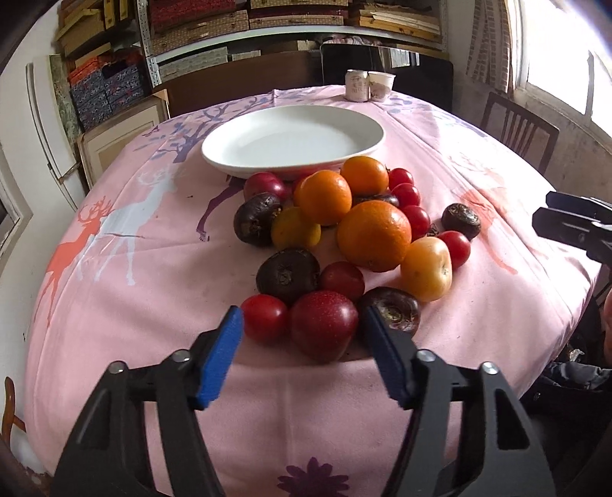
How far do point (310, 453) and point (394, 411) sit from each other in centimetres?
4.9

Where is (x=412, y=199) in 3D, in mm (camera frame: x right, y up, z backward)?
(99, 47, -191)

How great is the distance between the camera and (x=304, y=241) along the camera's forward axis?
16.8 centimetres

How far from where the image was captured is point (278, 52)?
3.198ft

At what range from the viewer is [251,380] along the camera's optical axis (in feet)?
0.386

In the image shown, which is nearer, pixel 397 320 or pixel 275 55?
pixel 397 320

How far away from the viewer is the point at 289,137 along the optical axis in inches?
13.30

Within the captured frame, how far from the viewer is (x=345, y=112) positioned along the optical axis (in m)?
0.350

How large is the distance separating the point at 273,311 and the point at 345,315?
0.041 metres

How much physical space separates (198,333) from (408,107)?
636 millimetres

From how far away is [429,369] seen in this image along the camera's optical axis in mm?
63

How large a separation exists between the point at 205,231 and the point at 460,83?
185.0 cm

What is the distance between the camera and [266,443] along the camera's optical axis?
0.088 metres

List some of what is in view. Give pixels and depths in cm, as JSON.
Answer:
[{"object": "dark fruit", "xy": [394, 312], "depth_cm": 12.4}, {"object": "dark red plum", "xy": [324, 325], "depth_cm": 11.1}, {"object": "white plate", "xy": [292, 143], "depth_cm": 32.1}, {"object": "pink table", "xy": [126, 290], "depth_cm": 16.8}, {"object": "red tomatoes", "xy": [264, 317], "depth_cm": 12.7}]

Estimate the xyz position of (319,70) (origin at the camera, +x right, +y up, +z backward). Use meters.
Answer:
(0.094, 1.015, -1.033)

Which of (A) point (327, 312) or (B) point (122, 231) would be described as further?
(B) point (122, 231)

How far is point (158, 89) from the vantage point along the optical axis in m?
0.876

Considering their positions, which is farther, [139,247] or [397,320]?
[139,247]
